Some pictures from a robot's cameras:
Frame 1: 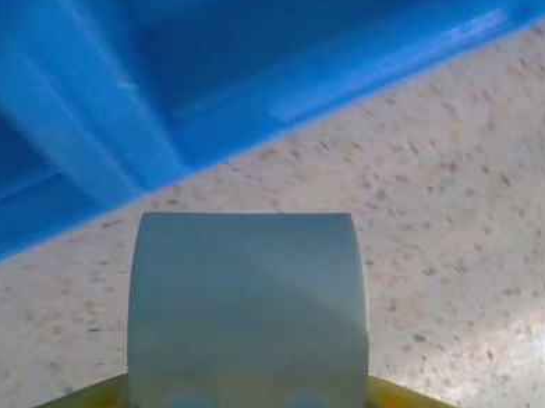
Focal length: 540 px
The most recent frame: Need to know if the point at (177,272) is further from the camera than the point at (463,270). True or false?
False
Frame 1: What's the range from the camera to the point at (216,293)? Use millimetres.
74
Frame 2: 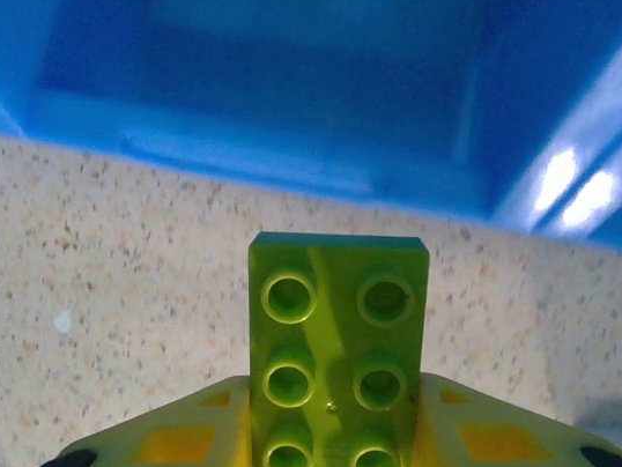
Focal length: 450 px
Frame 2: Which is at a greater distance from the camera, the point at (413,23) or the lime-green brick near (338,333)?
point at (413,23)
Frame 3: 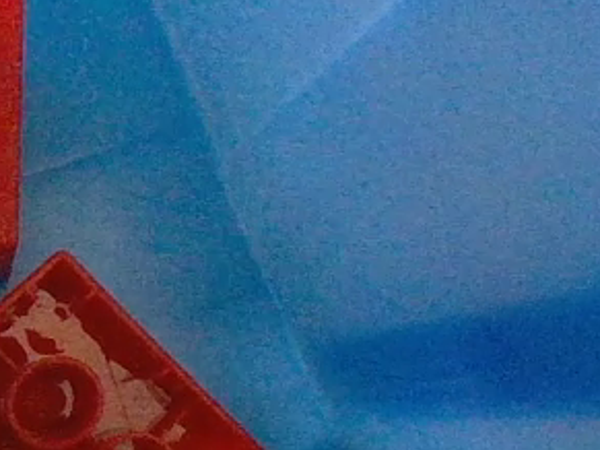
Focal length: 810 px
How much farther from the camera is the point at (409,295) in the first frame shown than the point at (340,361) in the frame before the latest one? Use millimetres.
129
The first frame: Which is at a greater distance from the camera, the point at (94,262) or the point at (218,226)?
point at (94,262)
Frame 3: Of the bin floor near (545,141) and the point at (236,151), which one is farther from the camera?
point at (236,151)
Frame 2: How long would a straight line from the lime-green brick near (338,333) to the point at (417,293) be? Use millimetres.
16
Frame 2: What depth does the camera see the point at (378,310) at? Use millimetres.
80
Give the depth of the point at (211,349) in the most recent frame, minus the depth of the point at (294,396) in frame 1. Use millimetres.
77
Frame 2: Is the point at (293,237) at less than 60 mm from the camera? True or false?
False
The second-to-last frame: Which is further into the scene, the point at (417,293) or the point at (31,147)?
point at (31,147)
